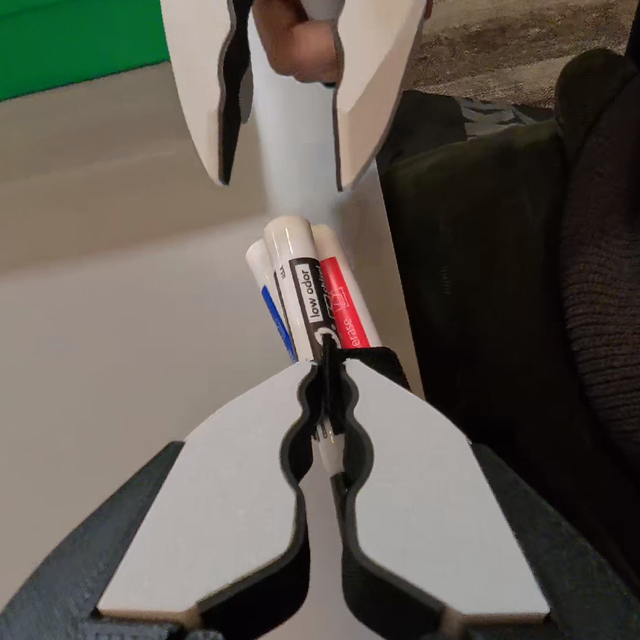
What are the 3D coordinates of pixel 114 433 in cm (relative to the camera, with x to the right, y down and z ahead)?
(-11.4, 6.5, 24.8)

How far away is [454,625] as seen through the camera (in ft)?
0.183

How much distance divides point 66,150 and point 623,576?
44.0 cm

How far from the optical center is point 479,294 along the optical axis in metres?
0.305

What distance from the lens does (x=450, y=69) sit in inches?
50.02

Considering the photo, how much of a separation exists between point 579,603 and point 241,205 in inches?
10.89

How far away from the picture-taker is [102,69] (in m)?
0.351

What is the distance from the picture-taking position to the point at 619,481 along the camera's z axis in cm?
24.5

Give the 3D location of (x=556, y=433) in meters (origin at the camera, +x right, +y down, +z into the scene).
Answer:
(0.145, 0.072, 0.266)

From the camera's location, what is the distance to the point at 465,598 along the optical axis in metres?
0.059

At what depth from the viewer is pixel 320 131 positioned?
1.027 feet

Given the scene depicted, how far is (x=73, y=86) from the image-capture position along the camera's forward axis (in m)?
0.357

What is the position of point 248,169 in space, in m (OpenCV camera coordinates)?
(-0.044, -0.089, 0.308)

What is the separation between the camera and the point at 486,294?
30.4cm
